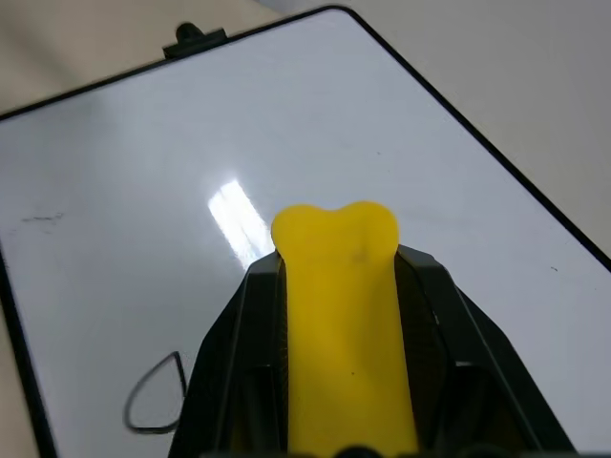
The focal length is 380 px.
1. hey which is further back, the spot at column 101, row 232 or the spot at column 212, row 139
the spot at column 212, row 139
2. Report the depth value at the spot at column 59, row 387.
around 11.8 centimetres
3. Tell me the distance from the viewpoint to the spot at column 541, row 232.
around 14.6 centimetres
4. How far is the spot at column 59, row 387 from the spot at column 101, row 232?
around 5.6 centimetres
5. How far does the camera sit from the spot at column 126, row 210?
around 14.9 centimetres
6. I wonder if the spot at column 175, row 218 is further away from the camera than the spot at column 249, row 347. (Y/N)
Y
